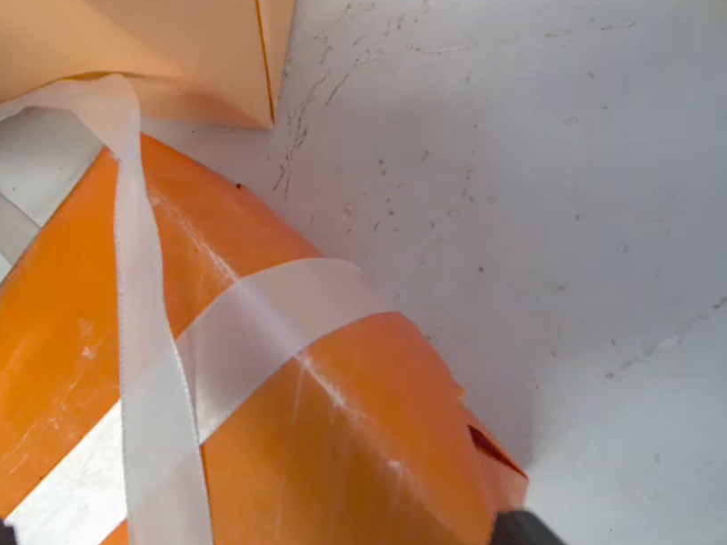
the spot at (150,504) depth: 13.3 cm
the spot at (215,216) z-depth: 15.0 cm
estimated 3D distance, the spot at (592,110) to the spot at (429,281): 7.1 cm
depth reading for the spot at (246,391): 13.2 cm
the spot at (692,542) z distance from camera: 19.0 cm
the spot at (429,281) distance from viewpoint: 21.0 cm
